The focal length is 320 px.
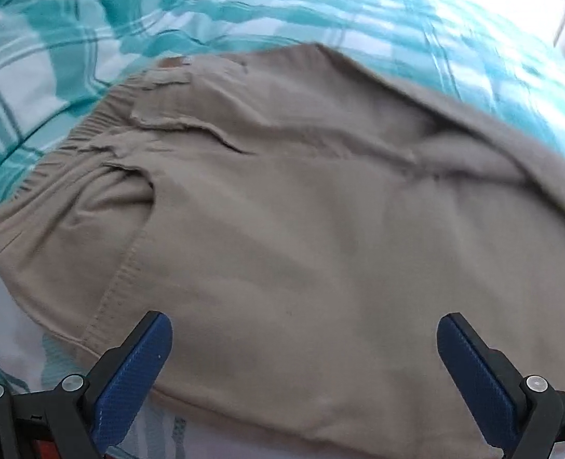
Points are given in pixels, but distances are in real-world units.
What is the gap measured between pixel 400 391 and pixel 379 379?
0.01 meters

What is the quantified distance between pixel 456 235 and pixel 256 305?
14.7 centimetres

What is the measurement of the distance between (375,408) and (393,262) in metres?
0.08

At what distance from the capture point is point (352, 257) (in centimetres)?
16.9

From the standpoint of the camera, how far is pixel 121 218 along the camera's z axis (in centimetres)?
14.9

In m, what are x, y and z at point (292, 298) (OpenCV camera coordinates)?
(0.004, 0.032, 0.144)

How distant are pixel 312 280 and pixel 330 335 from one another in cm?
3.0

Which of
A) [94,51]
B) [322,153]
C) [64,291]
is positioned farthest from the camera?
[94,51]

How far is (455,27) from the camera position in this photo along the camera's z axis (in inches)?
24.15

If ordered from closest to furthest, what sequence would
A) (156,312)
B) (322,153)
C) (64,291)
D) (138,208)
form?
(156,312) → (64,291) → (138,208) → (322,153)

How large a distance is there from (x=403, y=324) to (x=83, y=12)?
482 mm

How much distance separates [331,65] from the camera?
12.94 inches

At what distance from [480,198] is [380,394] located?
0.19 m

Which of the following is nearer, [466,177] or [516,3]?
[466,177]

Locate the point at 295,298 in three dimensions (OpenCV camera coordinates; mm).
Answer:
(6, 32, 144)

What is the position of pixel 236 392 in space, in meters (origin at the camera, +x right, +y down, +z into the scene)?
(-0.019, 0.063, 0.112)

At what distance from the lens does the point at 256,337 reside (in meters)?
0.13

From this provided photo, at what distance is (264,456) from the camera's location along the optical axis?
11.4 centimetres

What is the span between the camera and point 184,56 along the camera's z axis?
31.8 cm

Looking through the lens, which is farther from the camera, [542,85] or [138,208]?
[542,85]

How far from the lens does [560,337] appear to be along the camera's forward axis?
0.14 m

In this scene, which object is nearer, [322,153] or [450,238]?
[450,238]

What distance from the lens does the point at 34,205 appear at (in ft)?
0.47
